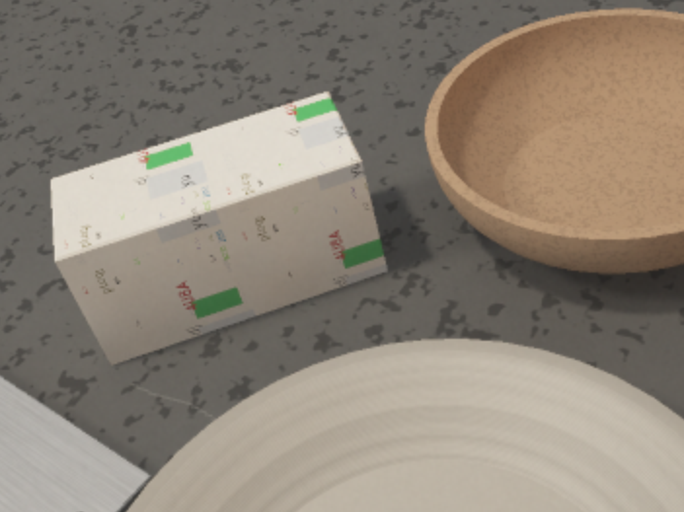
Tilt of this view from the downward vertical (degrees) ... 47°
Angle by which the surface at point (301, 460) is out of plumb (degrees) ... 63°
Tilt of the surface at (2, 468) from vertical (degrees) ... 90°
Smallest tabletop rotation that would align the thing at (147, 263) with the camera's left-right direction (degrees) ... 15°
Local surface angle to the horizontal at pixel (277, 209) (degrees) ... 90°
